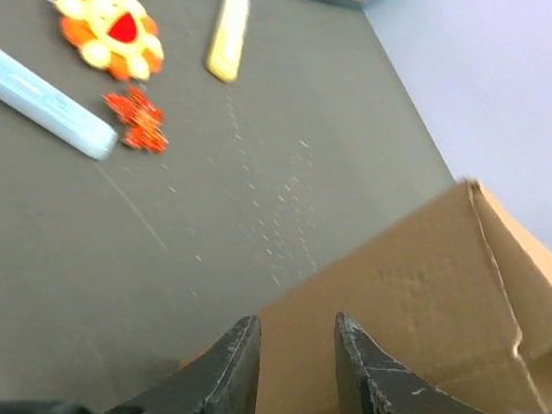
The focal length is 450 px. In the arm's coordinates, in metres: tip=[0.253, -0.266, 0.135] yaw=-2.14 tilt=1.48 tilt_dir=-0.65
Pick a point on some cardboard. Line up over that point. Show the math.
Cardboard: pixel (452, 289)
Spot straight below the gripper: (133, 402)
Error right in the picture ≈ 0.025 m
Error up in the picture ≈ 0.004 m
Picture right, in the arm's axes = (cos(yaw), sin(yaw)) = (cos(-2.14), sin(-2.14)) = (-0.539, -0.842)
Picture up, in the arm's axes = (-sin(yaw), cos(yaw)) = (0.842, -0.539)
Move = error right * picture right + error up * picture up = 0.025 * (-0.539, -0.842) + 0.004 * (0.842, -0.539) = (-0.010, -0.023) m
New position = tip + move = (0.253, -0.266) + (-0.010, -0.023) = (0.243, -0.289) m
Length of the move = sqrt((-0.010)^2 + (-0.023)^2) = 0.025 m
Lined up before moving (within 0.02 m)? 0.025 >= 0.02, so no
